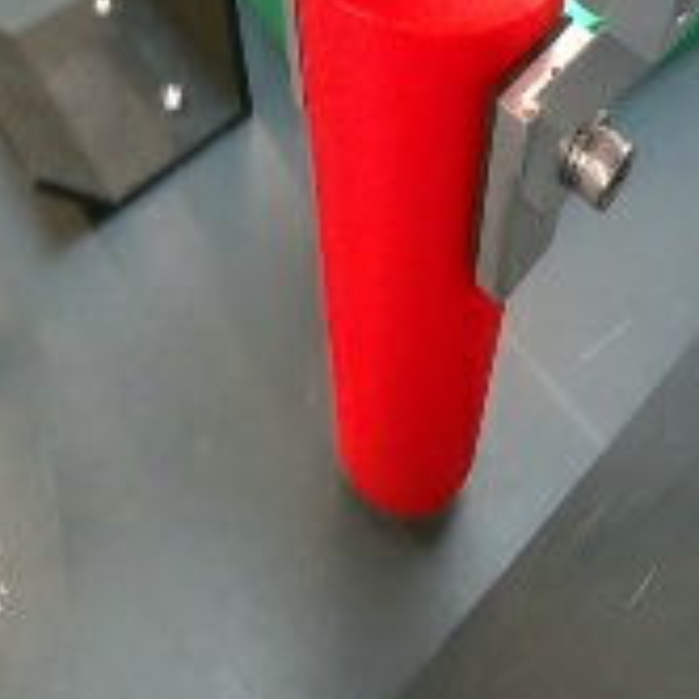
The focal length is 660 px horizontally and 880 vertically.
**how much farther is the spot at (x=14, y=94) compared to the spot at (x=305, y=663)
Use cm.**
About 8.2 cm further away.

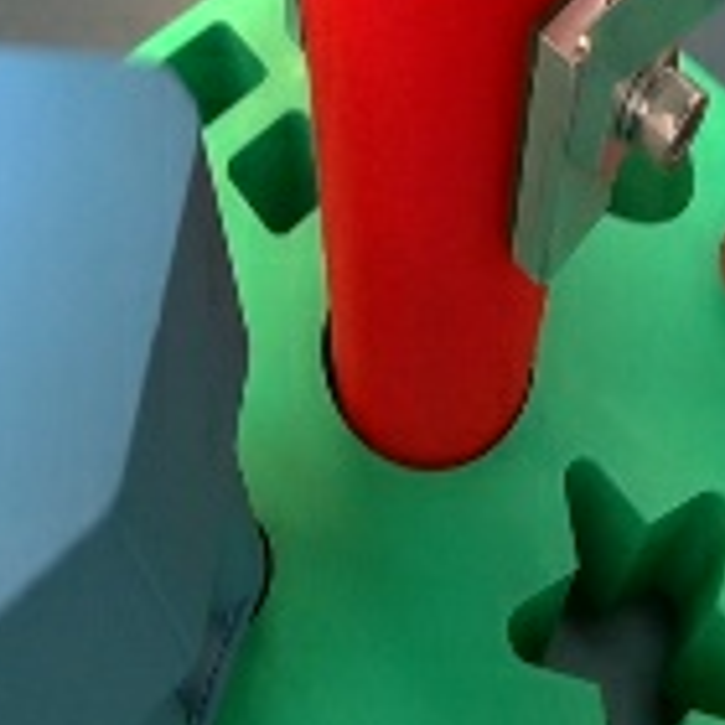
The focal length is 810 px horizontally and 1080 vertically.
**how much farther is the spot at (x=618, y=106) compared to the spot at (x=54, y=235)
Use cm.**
About 2.2 cm further away.

